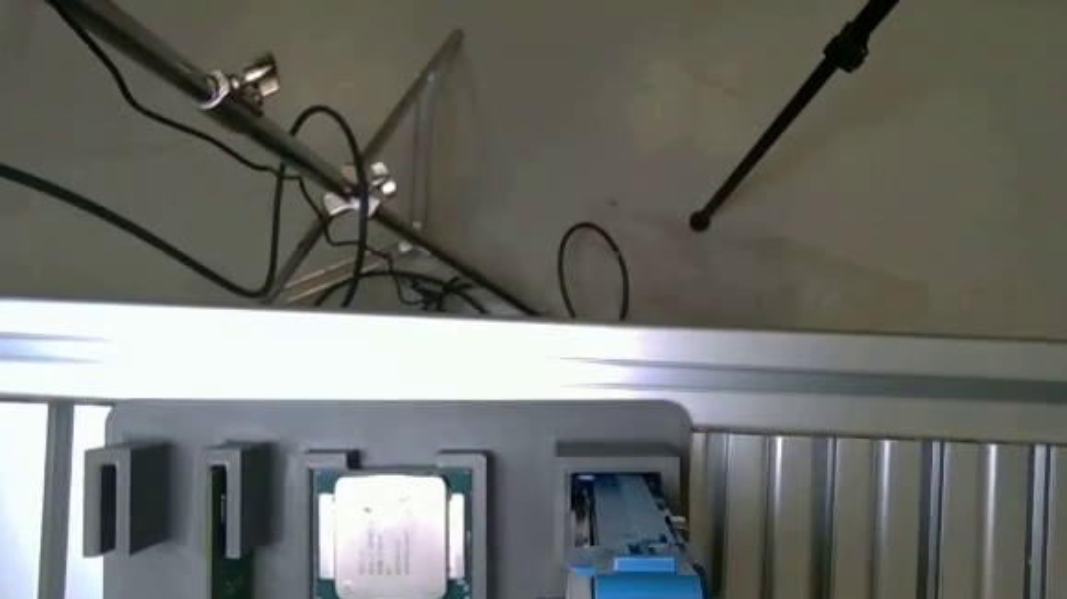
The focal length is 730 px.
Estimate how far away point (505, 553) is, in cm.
25.5
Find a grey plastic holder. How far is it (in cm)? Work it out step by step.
Location: (126, 476)
Edge pixels: (126, 445), (126, 553)
Size in the image = 553 - 445 = 108 px
Actual size ≈ 3.5 cm
Depth = focal length × actual size / size in the image = 730 × 3.5 / 108 = 23.7 cm
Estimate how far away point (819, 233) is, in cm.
110.9
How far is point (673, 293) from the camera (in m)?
1.102
